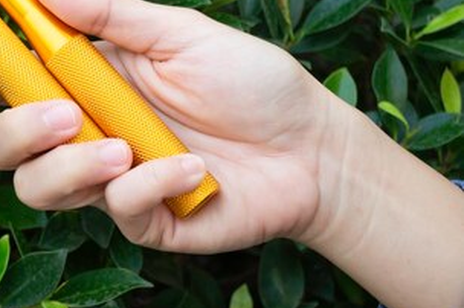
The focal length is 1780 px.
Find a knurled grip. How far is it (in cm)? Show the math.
Position in the image: (122, 113)
Endpoints: (63, 48), (203, 203)
Apparent span = √((203 - 63)² + (203 - 48)²) = 209 px
Physical span ≈ 7.8 cm
Distance = focal length · physical span / apparent span = 1780 · 7.8 / 209 = 66.4 cm
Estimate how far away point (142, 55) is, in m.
0.751
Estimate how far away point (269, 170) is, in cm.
73.9
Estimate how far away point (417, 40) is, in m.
0.811
